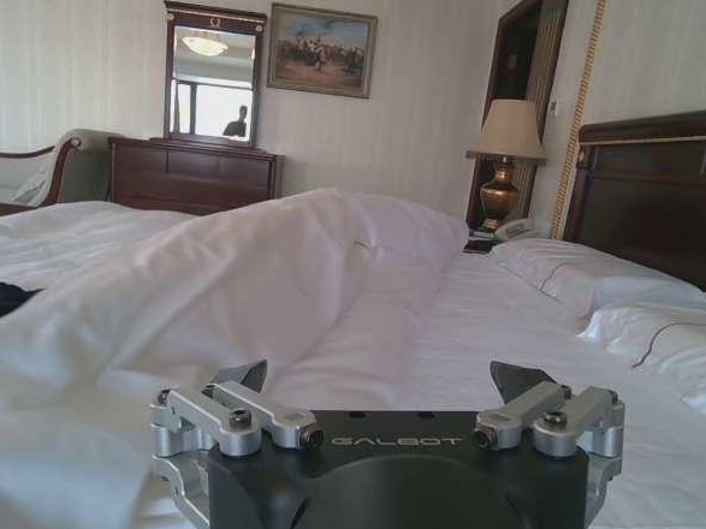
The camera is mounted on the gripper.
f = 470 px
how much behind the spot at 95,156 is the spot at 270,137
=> ~1.7 ft.
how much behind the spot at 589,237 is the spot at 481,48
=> ~5.4 ft.
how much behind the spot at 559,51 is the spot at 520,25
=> ~2.4 ft.
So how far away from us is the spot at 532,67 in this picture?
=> ~9.5 ft.
